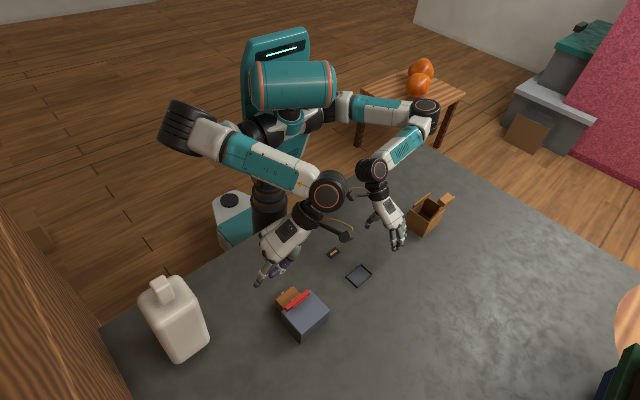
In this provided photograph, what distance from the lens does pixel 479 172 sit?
8.632 feet

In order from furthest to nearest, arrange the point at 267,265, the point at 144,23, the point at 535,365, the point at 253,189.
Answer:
the point at 144,23 → the point at 253,189 → the point at 535,365 → the point at 267,265

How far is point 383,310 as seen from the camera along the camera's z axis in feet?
3.240

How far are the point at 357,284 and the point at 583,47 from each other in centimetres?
289.9

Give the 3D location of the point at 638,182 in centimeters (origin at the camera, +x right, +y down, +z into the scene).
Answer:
(240.8, -13.2, 263.1)

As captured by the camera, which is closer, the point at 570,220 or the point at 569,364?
the point at 569,364

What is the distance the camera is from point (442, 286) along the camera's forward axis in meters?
1.060

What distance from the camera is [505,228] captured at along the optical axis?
1254 mm

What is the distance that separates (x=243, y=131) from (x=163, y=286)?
527mm

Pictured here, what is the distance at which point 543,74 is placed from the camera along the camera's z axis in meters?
2.899

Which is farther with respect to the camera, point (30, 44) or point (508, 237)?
point (30, 44)

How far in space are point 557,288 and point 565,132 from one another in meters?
2.229

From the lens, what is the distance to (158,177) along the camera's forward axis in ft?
7.514

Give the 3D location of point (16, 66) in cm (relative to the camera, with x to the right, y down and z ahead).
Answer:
(-270.2, -118.9, 309.8)

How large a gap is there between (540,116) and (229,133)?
2.924 m

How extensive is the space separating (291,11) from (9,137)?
3588 millimetres

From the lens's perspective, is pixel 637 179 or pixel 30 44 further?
pixel 30 44

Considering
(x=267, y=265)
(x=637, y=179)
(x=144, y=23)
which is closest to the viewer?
(x=267, y=265)

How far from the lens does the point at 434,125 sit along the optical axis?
1138 mm

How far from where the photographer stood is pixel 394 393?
83.9 centimetres

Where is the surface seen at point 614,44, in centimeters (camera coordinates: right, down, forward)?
(201.6, -106.5, 238.2)

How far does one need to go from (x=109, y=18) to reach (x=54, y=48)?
88.7 centimetres

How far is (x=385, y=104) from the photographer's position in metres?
1.169
